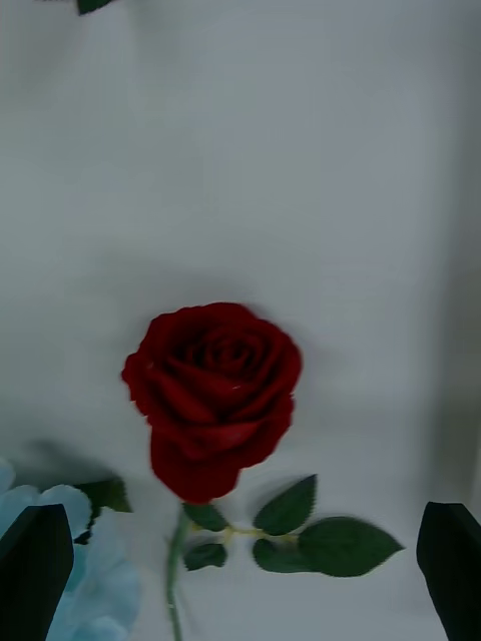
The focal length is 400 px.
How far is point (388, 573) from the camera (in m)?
0.290
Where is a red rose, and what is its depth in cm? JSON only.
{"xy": [209, 395], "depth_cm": 20.3}
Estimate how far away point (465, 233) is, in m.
0.188
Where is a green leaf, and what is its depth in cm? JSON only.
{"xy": [336, 546], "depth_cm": 27.2}
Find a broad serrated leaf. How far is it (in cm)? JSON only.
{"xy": [217, 555], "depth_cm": 29.3}
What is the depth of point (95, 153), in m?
0.186
